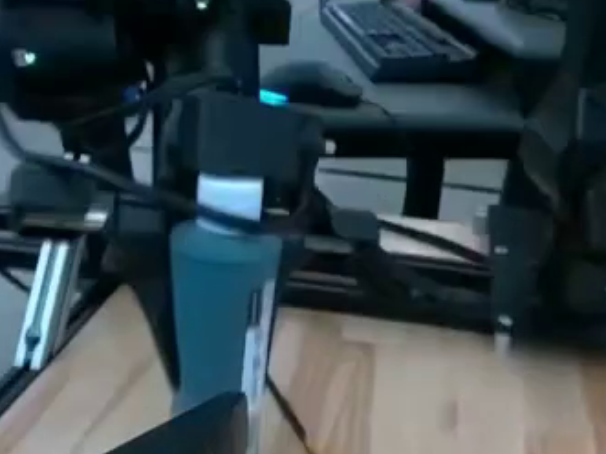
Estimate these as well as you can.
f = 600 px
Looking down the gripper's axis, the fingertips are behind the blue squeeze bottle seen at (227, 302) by 146 mm.
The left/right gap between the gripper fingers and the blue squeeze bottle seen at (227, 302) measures 75 mm to the left.
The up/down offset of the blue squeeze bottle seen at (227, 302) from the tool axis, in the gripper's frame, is 28 mm down.
